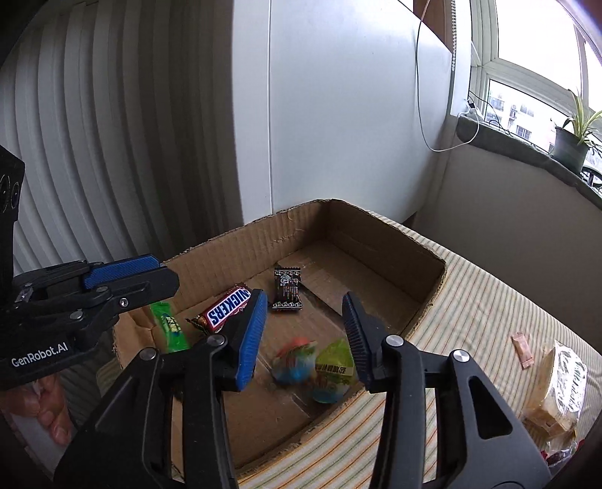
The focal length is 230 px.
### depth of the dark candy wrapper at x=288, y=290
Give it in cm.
22.5

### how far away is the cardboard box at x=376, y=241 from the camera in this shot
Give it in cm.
24.6

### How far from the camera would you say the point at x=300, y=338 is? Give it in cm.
19.1

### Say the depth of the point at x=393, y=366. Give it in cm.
6.7

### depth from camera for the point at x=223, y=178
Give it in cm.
22.0

